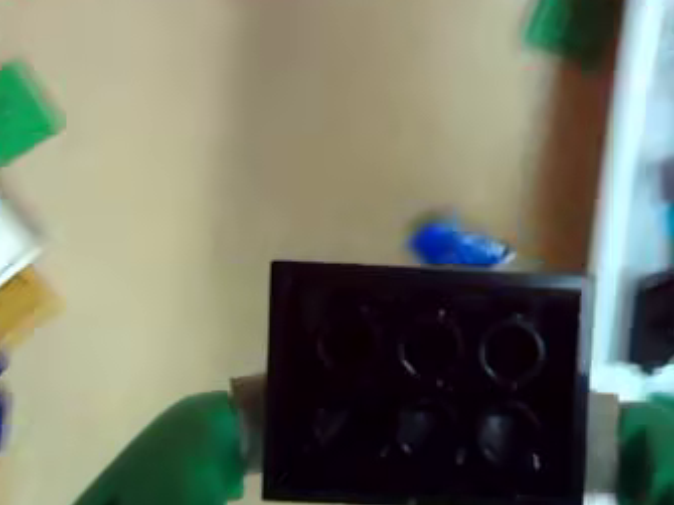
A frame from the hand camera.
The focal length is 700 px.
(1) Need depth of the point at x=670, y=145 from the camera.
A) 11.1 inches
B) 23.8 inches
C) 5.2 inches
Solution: C
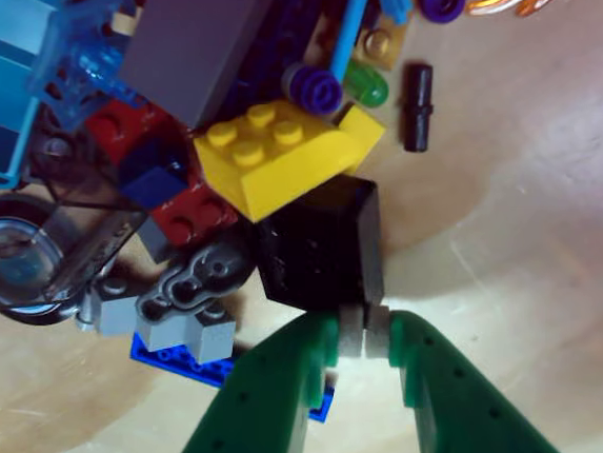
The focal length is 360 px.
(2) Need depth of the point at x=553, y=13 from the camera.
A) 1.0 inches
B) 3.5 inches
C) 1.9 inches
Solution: B
